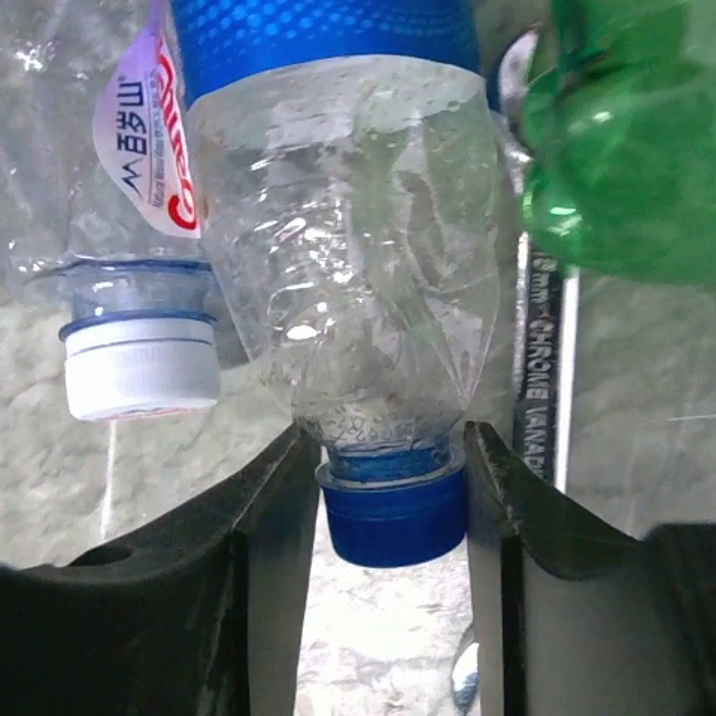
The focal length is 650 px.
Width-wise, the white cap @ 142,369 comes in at 0.8in.
